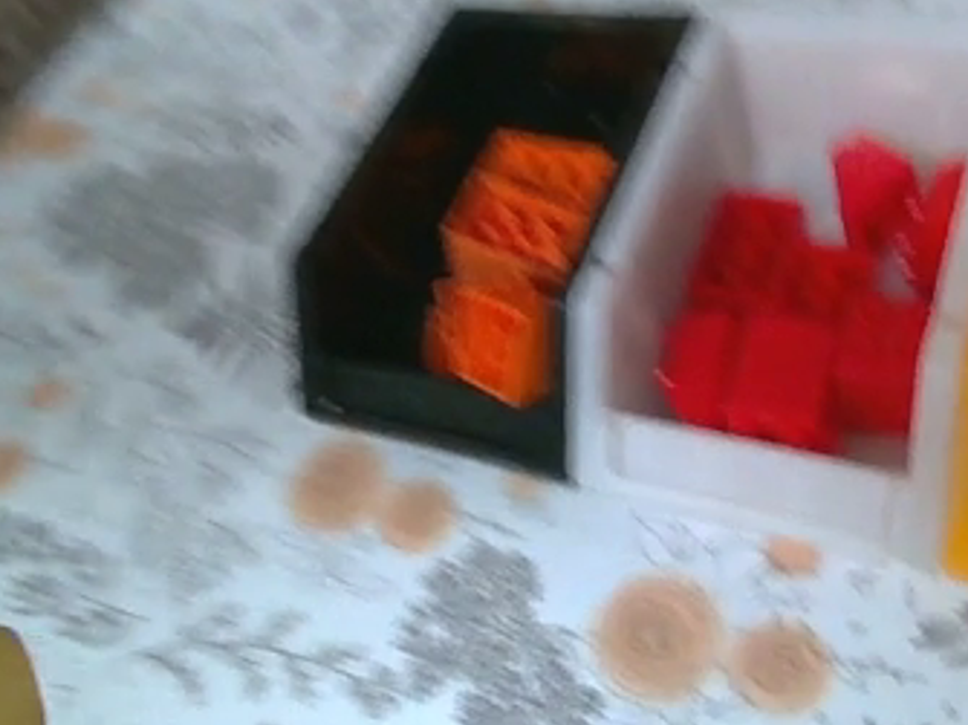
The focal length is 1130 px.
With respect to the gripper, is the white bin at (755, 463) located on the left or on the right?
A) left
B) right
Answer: B)
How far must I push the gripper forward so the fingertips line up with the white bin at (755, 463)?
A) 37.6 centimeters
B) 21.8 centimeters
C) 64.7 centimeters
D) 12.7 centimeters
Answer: B)
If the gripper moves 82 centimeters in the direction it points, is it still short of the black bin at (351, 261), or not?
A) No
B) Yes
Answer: A)
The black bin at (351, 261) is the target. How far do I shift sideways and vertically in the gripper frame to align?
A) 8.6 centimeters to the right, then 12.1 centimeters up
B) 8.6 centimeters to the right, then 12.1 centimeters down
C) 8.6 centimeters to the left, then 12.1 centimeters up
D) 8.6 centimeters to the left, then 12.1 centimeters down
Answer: D)
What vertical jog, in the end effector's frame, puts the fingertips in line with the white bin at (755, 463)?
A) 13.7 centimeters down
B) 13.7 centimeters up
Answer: A)
